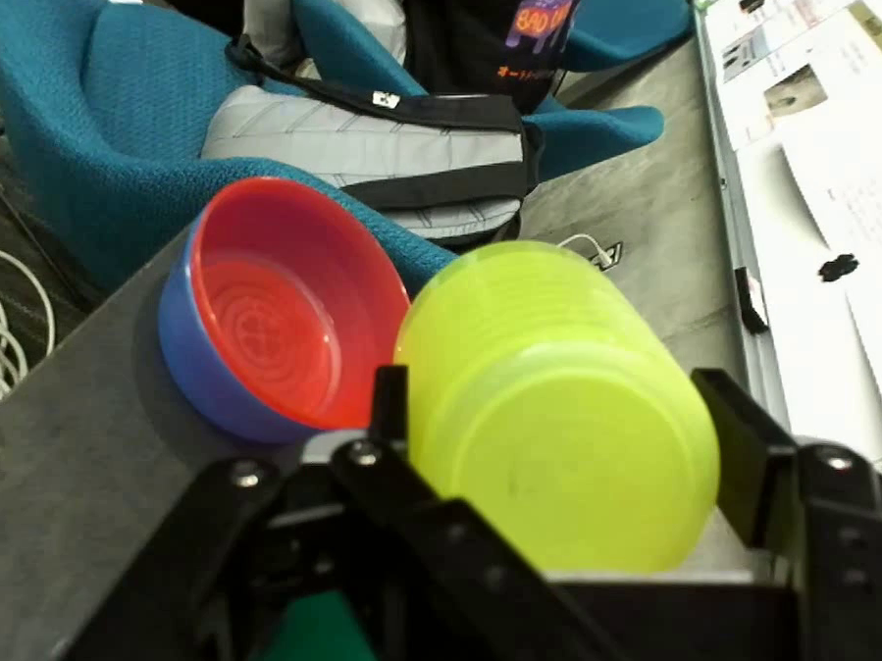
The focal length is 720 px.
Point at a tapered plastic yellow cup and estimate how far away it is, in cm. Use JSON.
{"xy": [562, 433], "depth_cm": 13.9}
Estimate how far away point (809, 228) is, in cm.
125.6
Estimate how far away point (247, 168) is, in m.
0.556
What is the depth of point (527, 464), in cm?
14.0
